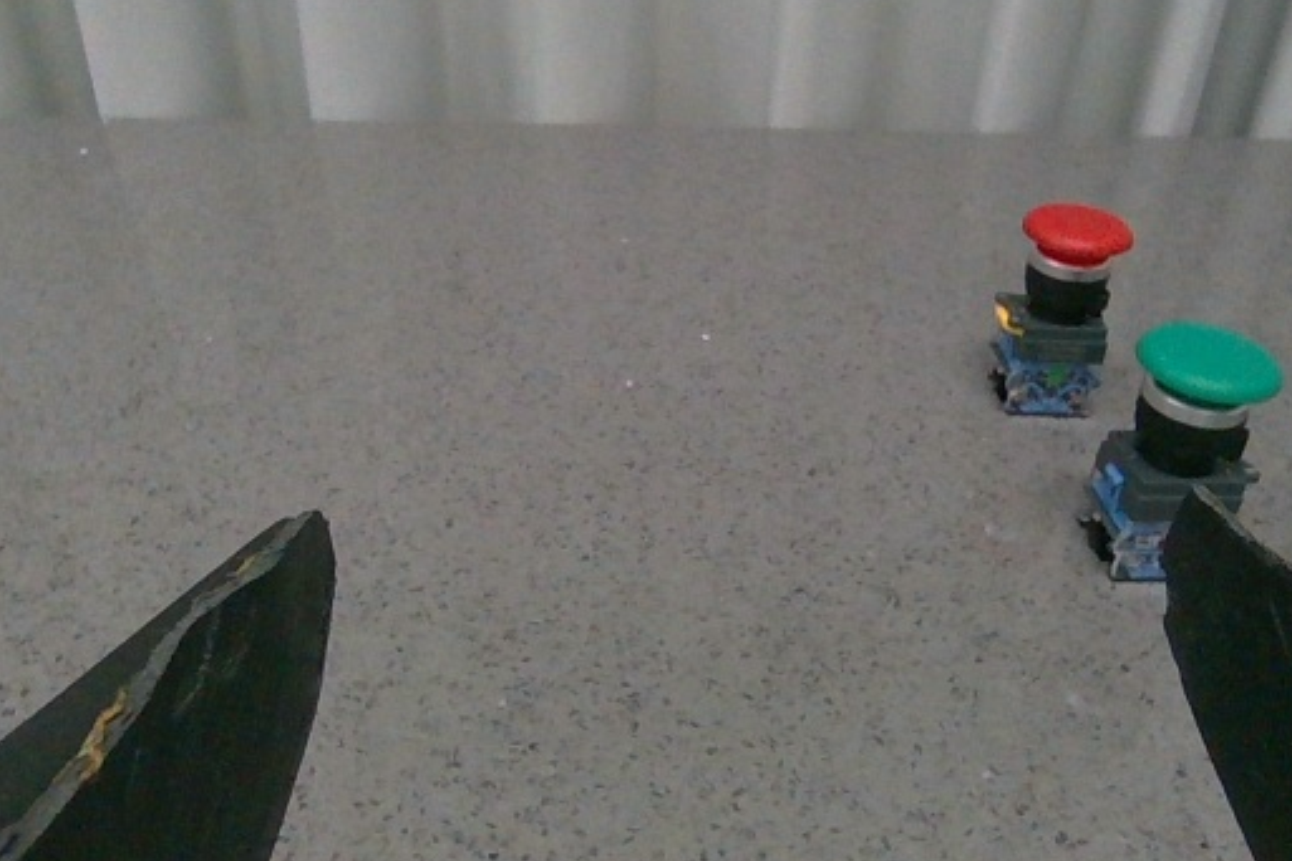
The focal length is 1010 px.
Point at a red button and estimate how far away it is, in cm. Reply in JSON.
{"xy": [1079, 235], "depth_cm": 35.2}
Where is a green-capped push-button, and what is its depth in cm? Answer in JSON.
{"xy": [1202, 361], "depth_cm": 28.3}
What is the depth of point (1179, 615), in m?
0.097
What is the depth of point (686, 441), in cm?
37.1
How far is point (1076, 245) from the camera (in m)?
0.350
